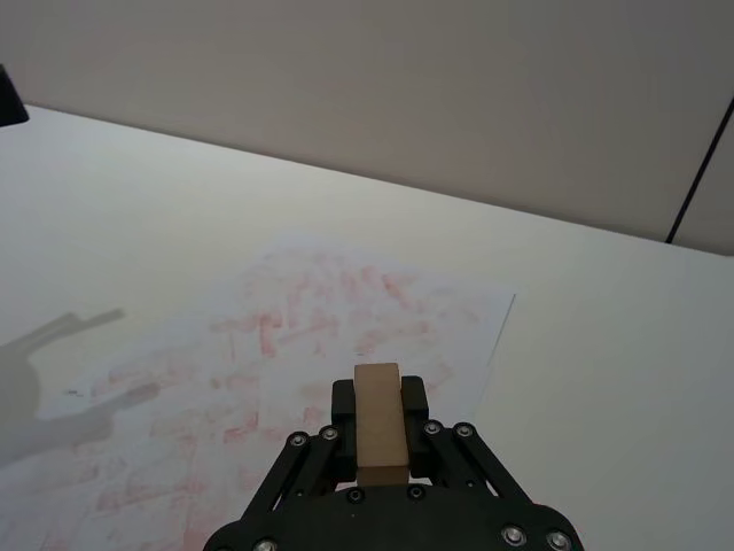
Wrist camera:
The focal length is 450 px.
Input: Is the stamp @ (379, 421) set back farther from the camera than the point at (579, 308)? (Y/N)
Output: N
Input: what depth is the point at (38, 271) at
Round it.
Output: 0.35 m
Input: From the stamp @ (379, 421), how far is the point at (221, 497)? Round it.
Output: 0.11 m
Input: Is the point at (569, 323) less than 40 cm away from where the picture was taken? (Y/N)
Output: Y
